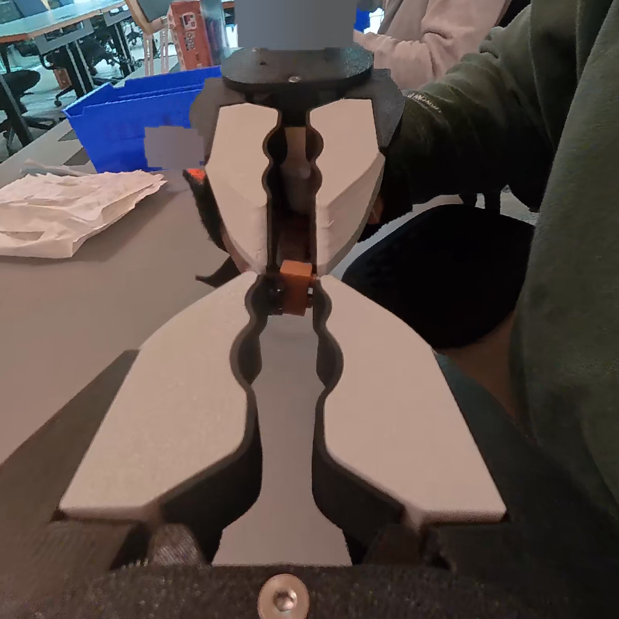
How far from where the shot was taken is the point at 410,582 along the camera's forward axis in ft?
0.170

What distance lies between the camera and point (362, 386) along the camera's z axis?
85mm

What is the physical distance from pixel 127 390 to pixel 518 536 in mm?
70

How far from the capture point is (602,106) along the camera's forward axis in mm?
220

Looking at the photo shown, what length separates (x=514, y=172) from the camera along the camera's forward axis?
0.382 metres

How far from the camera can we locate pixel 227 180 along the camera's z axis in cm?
15.2

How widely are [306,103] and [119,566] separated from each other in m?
0.190

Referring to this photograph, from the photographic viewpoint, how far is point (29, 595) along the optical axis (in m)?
0.051

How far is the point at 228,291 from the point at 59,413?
0.165 feet

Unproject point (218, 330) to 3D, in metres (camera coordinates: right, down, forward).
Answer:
(-0.022, 0.005, 0.099)

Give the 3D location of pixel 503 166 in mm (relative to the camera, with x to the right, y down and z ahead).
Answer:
(165, -123, 375)

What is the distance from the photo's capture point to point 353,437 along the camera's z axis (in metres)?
0.075

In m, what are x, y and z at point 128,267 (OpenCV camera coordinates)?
(-0.190, -0.043, 0.435)

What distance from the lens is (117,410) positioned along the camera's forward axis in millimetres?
76

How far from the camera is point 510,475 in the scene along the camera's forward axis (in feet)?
0.230
